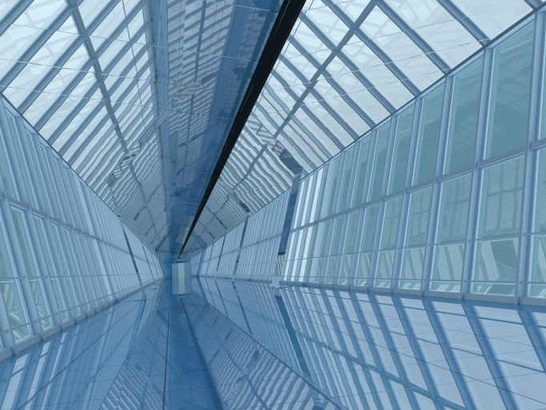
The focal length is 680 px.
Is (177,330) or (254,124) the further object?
(254,124)

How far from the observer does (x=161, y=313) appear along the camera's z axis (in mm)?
16202

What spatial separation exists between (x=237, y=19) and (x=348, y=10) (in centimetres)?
137

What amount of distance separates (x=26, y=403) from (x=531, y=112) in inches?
328

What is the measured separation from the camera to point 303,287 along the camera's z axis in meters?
24.7

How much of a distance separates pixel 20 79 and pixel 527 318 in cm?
907

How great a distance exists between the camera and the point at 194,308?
17.0 metres

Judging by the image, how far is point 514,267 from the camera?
3378cm

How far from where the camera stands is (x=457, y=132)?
3548cm

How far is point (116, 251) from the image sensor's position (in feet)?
84.6

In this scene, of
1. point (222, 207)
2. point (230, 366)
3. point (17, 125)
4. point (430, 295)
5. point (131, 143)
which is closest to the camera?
point (230, 366)

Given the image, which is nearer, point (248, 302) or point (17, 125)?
point (17, 125)

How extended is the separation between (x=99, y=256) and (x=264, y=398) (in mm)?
21223

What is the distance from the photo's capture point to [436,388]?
185 inches

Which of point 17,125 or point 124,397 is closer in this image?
point 124,397

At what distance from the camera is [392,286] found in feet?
53.5

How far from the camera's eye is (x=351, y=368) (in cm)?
581

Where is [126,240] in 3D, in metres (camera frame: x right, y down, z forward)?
(-5.40, 1.21, 26.25)

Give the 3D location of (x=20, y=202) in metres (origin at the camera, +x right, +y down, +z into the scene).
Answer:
(-4.60, -0.07, 12.80)

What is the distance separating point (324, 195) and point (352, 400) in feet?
72.5

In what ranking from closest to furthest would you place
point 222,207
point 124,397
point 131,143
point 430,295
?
point 124,397 → point 430,295 → point 131,143 → point 222,207

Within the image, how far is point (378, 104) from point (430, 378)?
39.2 ft

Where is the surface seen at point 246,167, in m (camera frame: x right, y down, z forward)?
(-0.82, -1.18, 21.66)
